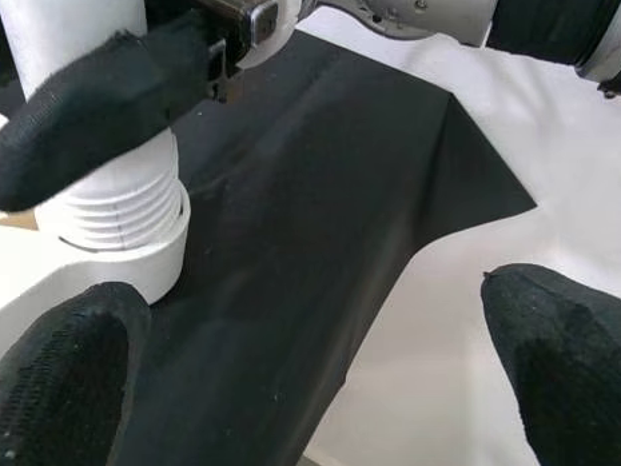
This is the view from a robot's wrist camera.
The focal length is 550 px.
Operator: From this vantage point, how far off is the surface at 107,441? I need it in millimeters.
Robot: 79 millimeters.
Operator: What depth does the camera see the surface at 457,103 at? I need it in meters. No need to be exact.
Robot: Looks like 0.41 meters.
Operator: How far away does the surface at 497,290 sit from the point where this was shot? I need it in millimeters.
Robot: It's 98 millimeters away.
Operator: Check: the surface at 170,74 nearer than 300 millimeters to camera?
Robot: Yes
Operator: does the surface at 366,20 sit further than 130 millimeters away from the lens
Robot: Yes
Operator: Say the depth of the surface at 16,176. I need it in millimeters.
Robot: The surface at 16,176 sits about 104 millimeters away.
